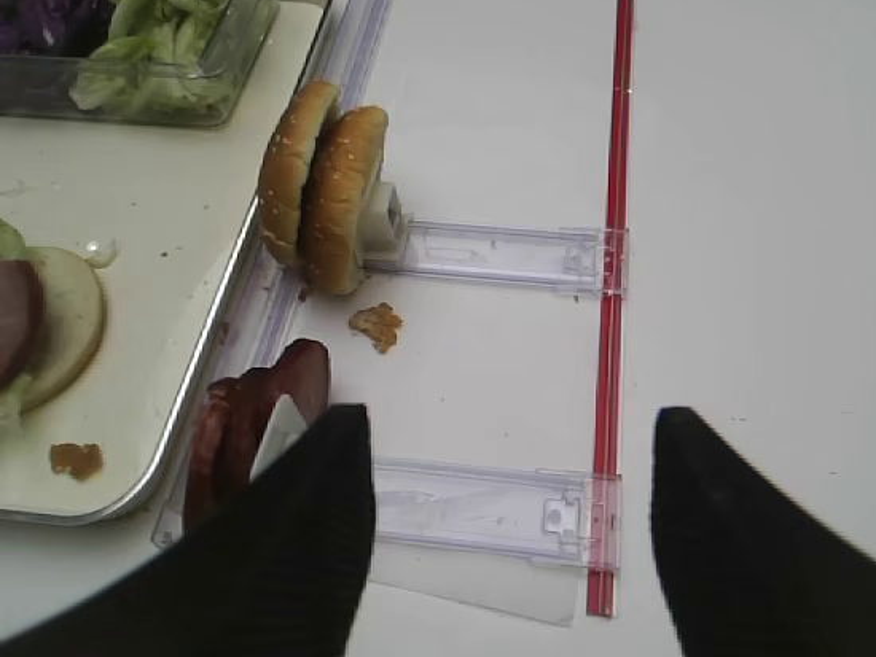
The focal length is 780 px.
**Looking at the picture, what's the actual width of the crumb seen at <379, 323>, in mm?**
about 25 millimetres

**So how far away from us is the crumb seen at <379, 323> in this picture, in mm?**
about 380 millimetres

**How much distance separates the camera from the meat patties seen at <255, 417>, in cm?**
about 30 centimetres

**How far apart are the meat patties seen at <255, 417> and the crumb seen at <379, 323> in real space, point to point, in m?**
about 0.09 metres

